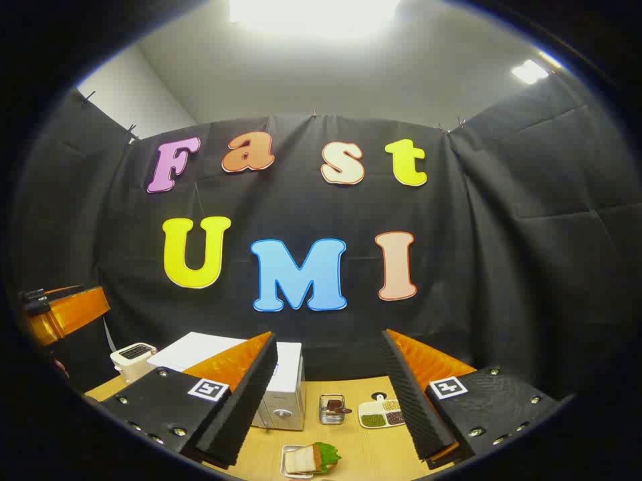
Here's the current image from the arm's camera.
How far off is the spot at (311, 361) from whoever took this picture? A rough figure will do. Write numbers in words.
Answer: Twenty-seven inches.
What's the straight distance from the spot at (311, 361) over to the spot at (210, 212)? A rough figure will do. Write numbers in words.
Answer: Thirty inches.
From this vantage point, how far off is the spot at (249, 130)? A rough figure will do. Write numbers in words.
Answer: Thirty-three inches.
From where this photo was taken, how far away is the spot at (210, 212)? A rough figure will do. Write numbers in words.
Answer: Thirty inches.
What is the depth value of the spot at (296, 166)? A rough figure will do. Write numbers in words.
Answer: Thirty-two inches.
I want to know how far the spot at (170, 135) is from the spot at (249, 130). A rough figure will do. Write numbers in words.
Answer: Eighteen inches.
